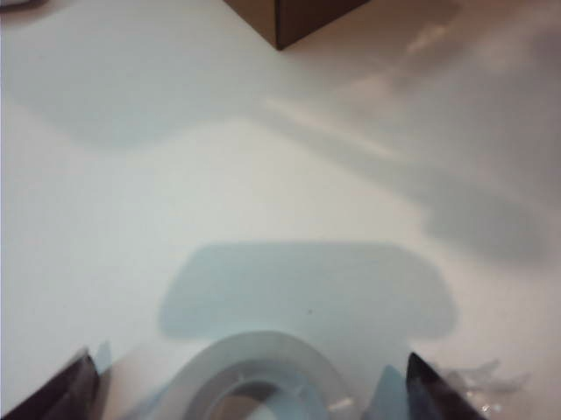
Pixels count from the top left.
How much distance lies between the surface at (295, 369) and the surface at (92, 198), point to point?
8.2 centimeters
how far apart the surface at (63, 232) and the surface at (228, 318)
5.8 centimeters
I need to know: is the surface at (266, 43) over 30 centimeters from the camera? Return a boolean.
False
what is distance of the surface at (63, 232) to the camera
12.2 centimeters
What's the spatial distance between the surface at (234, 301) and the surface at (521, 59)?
14.4 centimeters
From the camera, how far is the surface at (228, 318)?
11.2 centimeters
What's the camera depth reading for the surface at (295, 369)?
10.2 centimeters
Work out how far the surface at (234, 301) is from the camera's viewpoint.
11.4 centimeters
